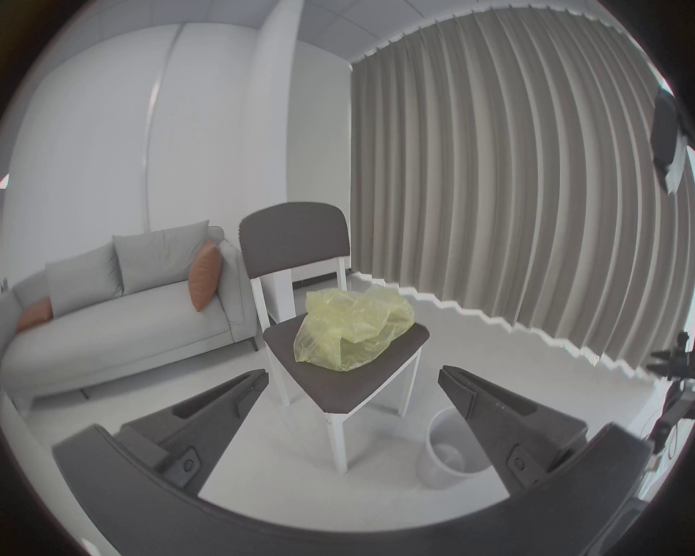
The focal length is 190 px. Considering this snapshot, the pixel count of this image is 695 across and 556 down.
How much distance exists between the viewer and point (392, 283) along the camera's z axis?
201.3cm

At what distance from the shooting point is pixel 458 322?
1399mm

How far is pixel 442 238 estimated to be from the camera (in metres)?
1.522

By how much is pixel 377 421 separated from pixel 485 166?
5.728 ft

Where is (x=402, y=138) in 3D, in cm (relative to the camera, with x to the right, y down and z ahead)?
(54.9, -141.4, 156.9)

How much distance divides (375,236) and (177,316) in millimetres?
1884

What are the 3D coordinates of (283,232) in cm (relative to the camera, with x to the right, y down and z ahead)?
(-20.1, -14.8, 56.5)

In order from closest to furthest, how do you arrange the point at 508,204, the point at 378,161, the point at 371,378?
1. the point at 371,378
2. the point at 508,204
3. the point at 378,161

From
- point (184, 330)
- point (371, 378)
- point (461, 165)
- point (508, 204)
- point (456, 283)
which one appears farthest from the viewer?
point (456, 283)

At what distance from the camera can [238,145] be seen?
3.949 feet

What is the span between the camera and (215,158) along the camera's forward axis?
1.136 metres

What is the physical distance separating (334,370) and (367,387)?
3.19 inches

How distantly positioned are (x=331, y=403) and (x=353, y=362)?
9.8 cm

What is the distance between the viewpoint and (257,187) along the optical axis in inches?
40.97

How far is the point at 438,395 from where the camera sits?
0.760 metres

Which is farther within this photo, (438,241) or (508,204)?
(438,241)

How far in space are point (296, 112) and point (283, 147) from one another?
1.109 m

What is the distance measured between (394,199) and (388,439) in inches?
73.83

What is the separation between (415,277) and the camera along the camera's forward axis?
1.802 meters

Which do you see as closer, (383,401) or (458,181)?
(383,401)

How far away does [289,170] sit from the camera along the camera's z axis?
1.644 m

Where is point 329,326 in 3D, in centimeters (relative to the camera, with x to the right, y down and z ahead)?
(-4.1, 10.4, 40.6)
